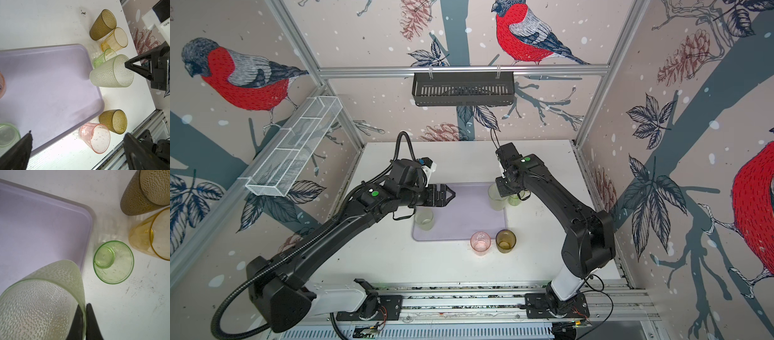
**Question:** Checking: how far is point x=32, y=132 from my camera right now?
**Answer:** 256 mm

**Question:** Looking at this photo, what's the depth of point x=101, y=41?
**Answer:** 468 mm

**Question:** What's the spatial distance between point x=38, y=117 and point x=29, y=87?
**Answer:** 85 mm

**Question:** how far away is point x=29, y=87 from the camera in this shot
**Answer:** 268 mm

